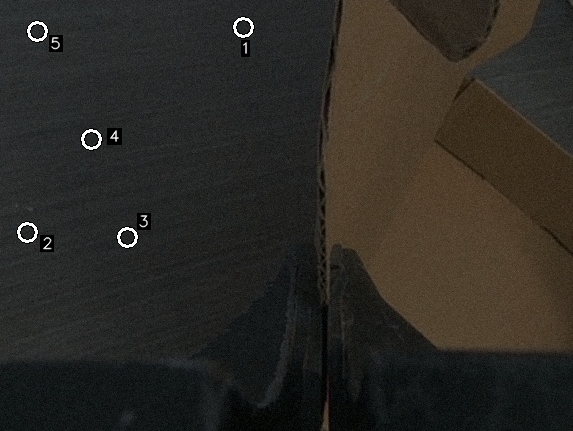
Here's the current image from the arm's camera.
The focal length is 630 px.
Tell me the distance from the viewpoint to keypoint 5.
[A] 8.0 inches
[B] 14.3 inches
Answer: [B]
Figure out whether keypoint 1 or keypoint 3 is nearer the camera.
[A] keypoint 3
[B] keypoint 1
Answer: [A]
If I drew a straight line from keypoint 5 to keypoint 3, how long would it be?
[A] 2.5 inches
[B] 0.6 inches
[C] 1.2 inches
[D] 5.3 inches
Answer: [D]
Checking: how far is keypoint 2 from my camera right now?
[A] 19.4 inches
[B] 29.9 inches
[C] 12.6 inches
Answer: [C]
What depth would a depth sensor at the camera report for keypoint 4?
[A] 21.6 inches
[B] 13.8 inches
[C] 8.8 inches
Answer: [B]
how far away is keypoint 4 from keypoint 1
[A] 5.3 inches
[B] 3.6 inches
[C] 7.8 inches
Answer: [A]
